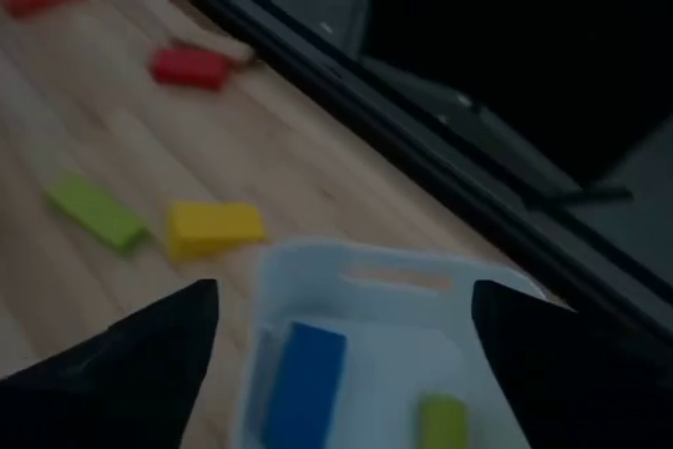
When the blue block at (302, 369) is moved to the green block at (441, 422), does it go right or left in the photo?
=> right
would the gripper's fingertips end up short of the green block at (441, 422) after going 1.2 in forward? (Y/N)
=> Y
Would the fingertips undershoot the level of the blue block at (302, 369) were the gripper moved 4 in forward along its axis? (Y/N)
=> N
